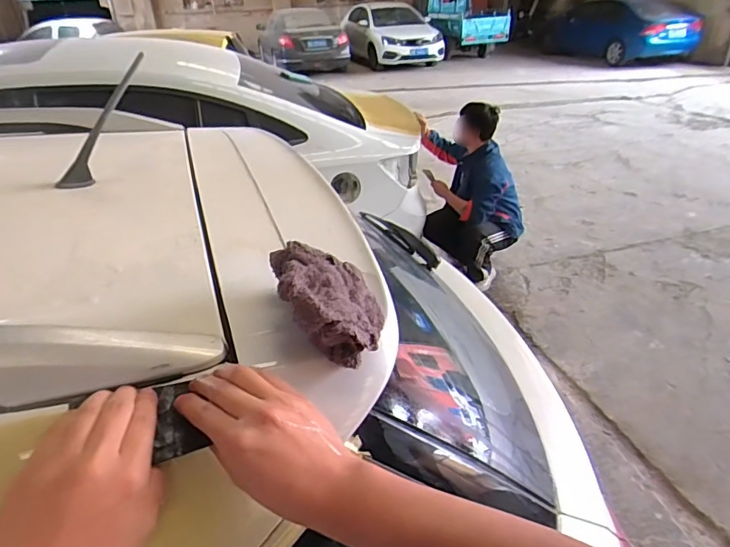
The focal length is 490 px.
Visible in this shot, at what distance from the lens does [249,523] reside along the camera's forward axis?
16.90 inches

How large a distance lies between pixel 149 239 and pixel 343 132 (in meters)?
2.013

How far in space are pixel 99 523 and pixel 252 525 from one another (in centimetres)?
15.0

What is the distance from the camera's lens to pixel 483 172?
9.320 feet

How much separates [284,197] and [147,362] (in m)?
0.413

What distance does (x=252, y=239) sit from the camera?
2.136 ft

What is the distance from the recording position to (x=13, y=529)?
305 mm

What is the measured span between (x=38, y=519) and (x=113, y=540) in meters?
0.048

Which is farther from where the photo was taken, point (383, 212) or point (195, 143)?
point (383, 212)

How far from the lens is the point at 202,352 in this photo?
449mm

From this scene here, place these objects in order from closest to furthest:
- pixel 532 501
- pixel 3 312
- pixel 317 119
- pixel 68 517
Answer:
pixel 68 517 → pixel 3 312 → pixel 532 501 → pixel 317 119

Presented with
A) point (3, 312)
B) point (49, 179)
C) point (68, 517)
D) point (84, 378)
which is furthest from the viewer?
point (49, 179)

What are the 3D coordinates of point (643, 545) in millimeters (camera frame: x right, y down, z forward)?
(1017, 995, 1779)

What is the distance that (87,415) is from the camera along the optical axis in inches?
13.88

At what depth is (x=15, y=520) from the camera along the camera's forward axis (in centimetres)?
30.7

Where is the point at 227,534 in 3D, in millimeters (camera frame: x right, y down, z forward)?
(-119, 225, 421)

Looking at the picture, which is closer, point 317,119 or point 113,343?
point 113,343

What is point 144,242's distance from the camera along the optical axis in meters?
0.611

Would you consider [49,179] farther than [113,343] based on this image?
Yes

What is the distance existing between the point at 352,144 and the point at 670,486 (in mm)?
2154

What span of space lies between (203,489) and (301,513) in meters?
0.107

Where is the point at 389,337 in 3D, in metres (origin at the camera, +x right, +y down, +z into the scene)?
(0.028, 0.072, 0.549)

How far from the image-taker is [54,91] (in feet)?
7.374
